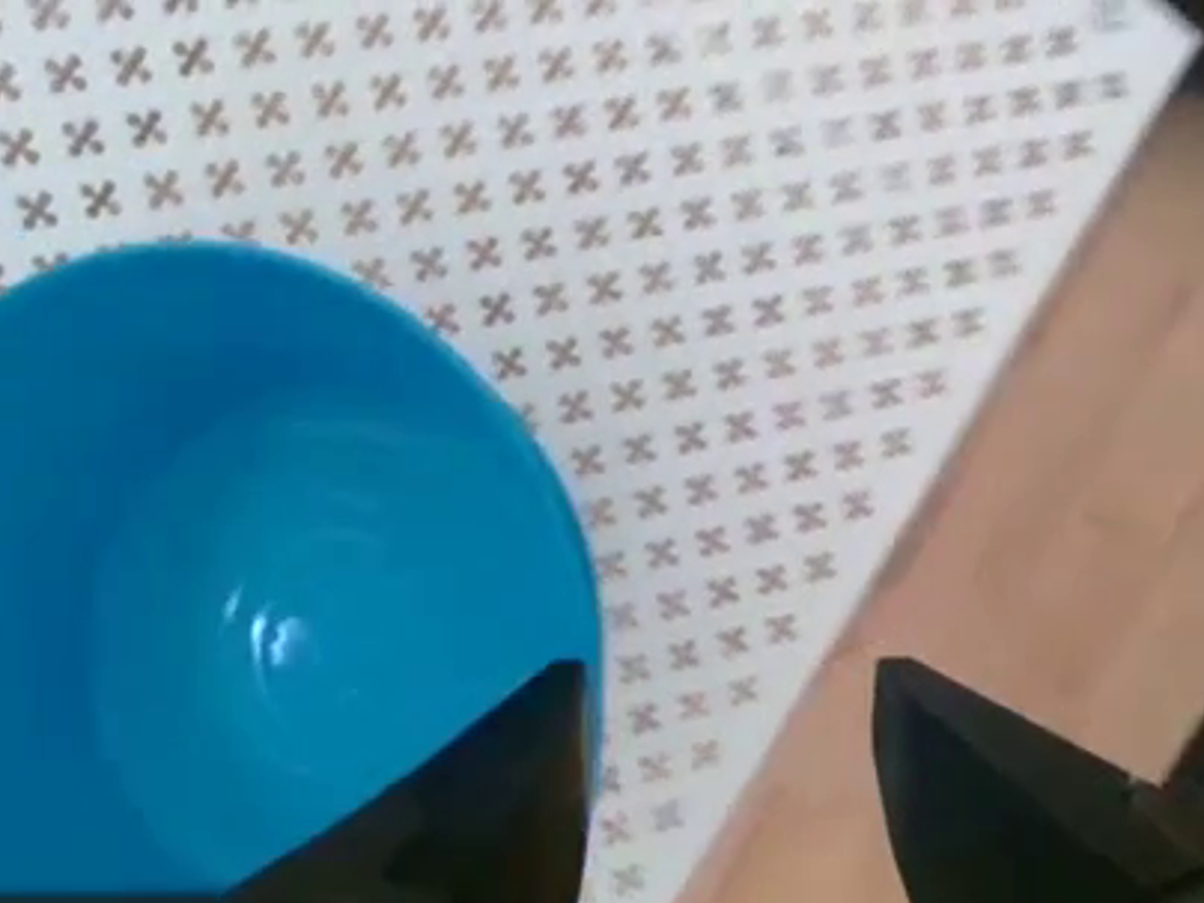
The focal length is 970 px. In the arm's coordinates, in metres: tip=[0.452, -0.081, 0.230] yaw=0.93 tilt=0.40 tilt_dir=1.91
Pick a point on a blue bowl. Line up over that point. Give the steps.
Blue bowl: pixel (269, 576)
Going straight down, the gripper lands at: (593, 623)
Error right in the image ≈ -0.063 m
Error up in the image ≈ 0.011 m
Image right, in the arm's axes = (cos(yaw), sin(yaw)) = (cos(0.93), sin(0.93)) = (0.598, 0.802)
Image up, in the arm's axes = (-sin(yaw), cos(yaw)) = (-0.802, 0.598)
Move = error right × image right + error up × image up = -0.063 × (0.598, 0.802) + 0.011 × (-0.802, 0.598) = (-0.046, -0.044) m
Goal = tip + move = (0.452, -0.081) + (-0.046, -0.044) = (0.406, -0.125) m
Distance to move = √((-0.046)² + (-0.044)²) = 0.064 m
Lined up before the move (within 0.02 m)? 0.064 ≥ 0.02, so no
